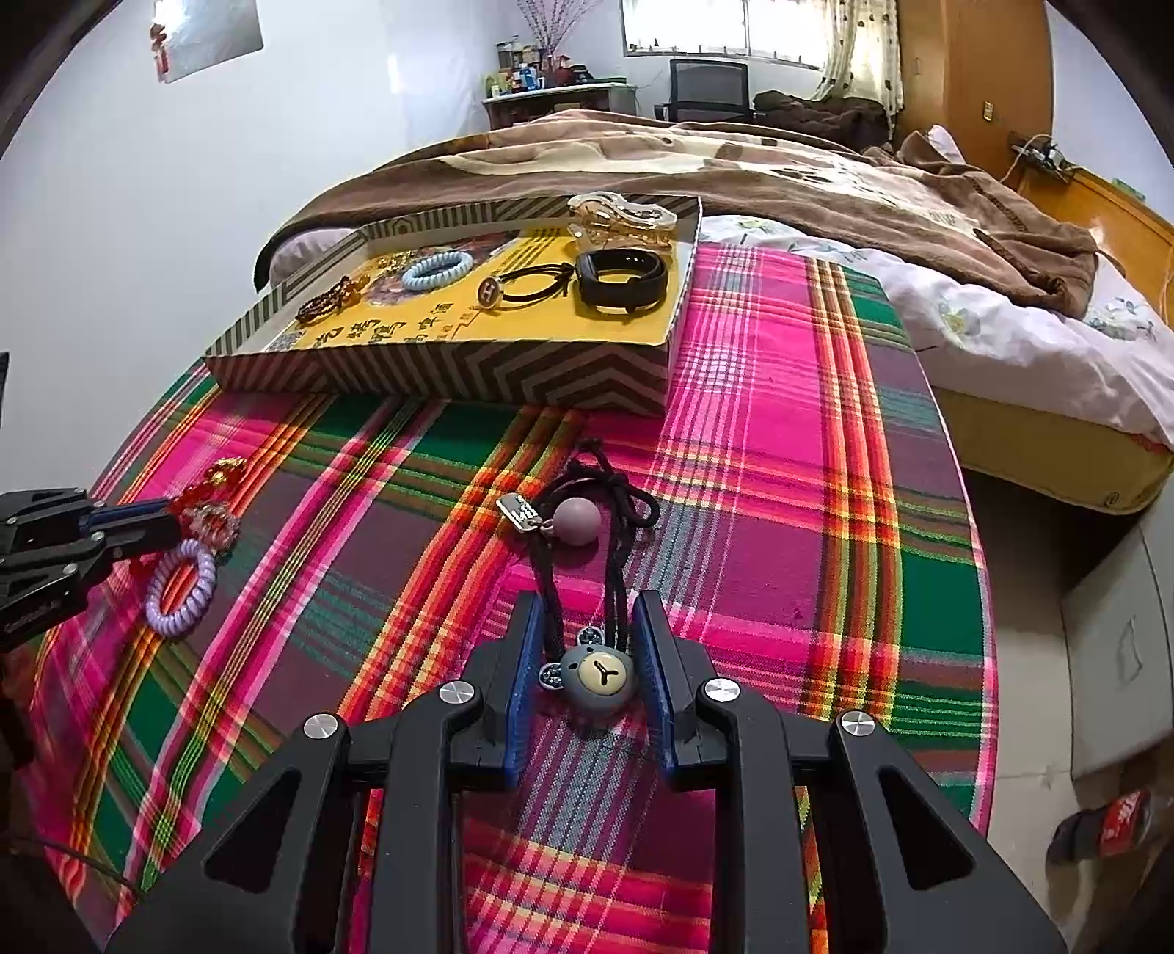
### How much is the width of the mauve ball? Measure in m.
0.016 m

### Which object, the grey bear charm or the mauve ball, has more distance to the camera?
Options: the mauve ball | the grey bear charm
the mauve ball

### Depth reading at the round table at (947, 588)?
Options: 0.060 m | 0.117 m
0.117 m

